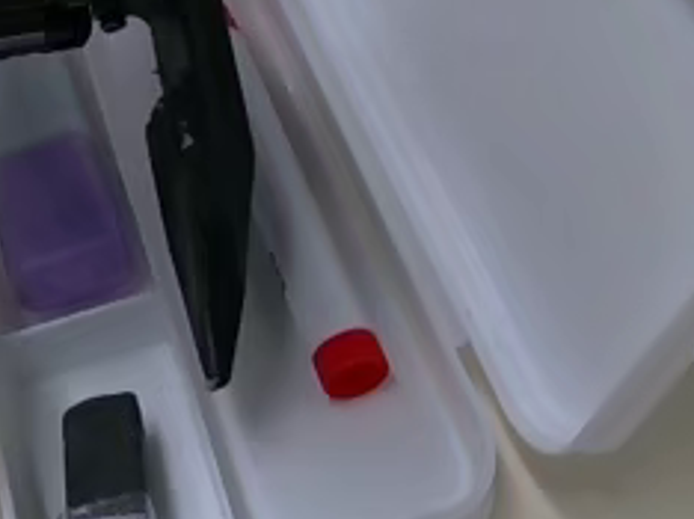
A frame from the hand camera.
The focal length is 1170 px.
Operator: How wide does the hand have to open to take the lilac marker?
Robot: 0.027 m.
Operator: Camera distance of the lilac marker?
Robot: 0.245 m.
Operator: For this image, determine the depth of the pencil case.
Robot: 0.177 m.
